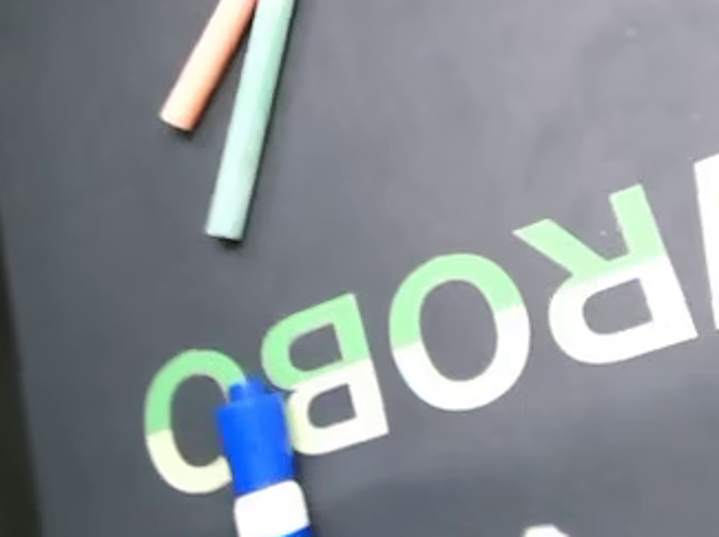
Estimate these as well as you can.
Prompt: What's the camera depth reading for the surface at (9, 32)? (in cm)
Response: about 28.8 centimetres

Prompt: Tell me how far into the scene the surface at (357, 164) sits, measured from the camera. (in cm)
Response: about 21.7 centimetres

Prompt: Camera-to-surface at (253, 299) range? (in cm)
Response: about 23.0 centimetres

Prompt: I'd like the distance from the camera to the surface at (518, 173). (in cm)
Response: about 19.4 centimetres

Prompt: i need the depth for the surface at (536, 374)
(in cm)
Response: about 18.8 centimetres

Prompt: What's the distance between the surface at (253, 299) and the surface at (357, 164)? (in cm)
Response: about 5.0 centimetres

